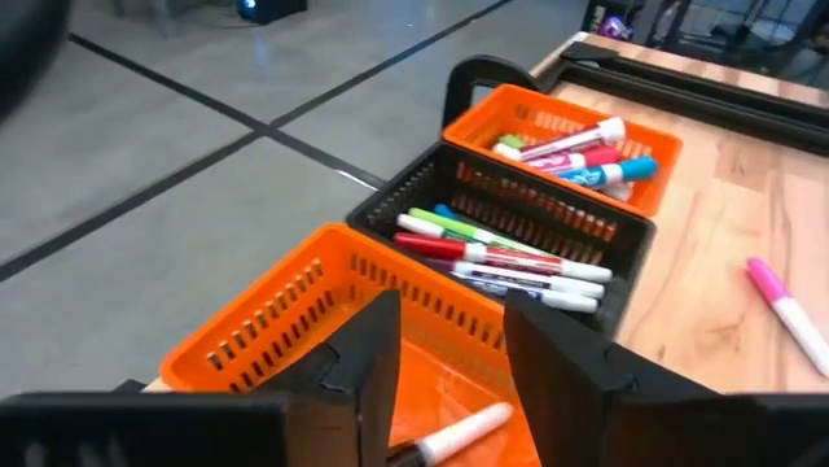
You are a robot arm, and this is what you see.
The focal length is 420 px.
Q1. In the camera view, which way is the orange bin near [520, 112] from the pink marker near [786, 309]: left or right?
A1. Left.

Q2. Up or down: where is the pink marker near [786, 309] in the image relative to the orange bin near [520, 112]?
A2. Down.

